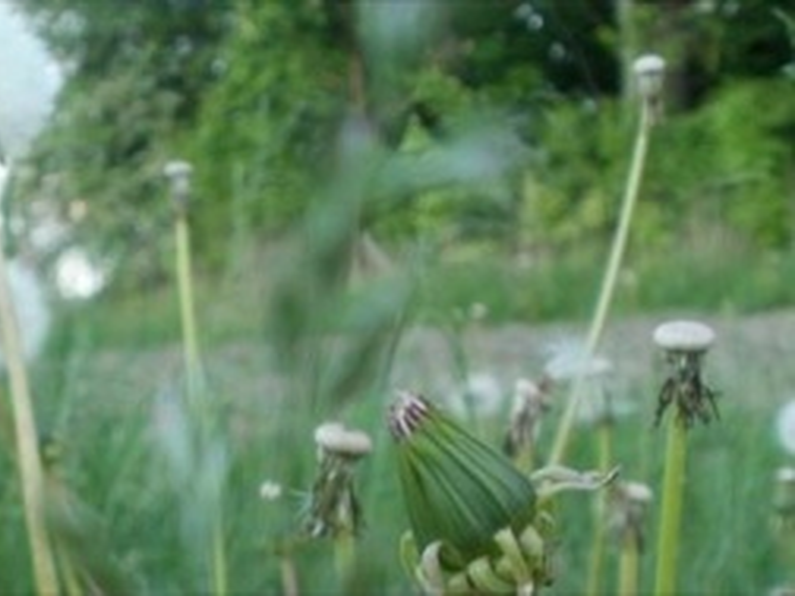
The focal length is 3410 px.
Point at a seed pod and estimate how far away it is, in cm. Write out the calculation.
Pixel: (455, 484)
Opposite edges: (399, 398), (496, 553)
Apparent size = √((496 - 399)² + (553 - 398)²) = 183 px
Real size ≈ 2.3 cm
Depth = focal length × real size / apparent size = 3410 × 2.3 / 183 = 42.9 cm
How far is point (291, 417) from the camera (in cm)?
37.3
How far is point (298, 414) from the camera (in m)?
0.37
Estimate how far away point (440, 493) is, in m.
0.42
